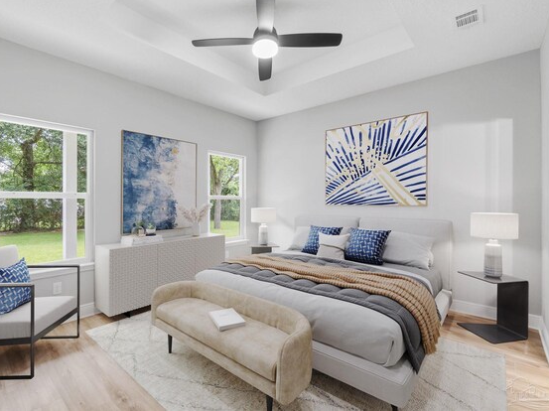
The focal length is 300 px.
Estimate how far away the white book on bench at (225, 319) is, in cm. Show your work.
Opposite edges: (213, 323), (241, 316)
Real size ≈ 21.0 cm
Size in pixels = √((241 − 213)² + (323 − 316)²) = 29 px
Distance from the camera = focal length × real size / size in pixels = 300 × 21.0 / 29 = 217.2 cm
